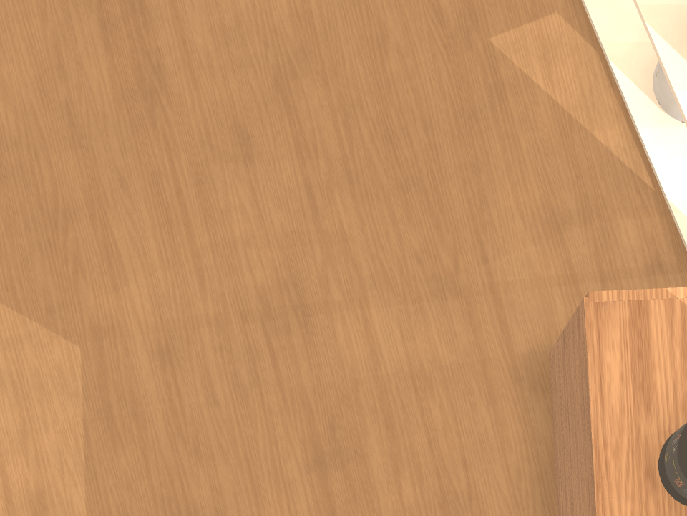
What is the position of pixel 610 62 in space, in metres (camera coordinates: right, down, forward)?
(0.224, -0.164, 2.417)

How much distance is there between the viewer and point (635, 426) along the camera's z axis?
2040 millimetres

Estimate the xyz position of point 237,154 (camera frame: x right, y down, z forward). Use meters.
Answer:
(-0.088, -0.087, 2.415)

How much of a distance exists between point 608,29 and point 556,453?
360mm

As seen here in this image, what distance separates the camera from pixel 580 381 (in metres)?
2.108

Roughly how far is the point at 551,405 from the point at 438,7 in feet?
1.147

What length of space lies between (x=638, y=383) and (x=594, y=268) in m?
0.365

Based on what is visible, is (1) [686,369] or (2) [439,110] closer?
(1) [686,369]

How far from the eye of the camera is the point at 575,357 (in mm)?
2147

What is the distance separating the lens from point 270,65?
2426 millimetres

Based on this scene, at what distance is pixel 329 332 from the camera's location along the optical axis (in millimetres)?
2392

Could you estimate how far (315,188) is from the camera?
94.90 inches

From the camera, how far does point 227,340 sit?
239.1cm

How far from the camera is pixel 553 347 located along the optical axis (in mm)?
2340

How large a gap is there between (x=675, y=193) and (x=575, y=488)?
32.2cm

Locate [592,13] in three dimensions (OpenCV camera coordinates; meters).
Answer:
(0.210, -0.205, 2.423)

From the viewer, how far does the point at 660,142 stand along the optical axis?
240.6cm

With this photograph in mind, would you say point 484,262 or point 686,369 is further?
point 484,262

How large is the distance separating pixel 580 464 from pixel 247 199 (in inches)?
16.56

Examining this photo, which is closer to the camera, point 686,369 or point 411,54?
point 686,369

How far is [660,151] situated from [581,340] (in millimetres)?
363
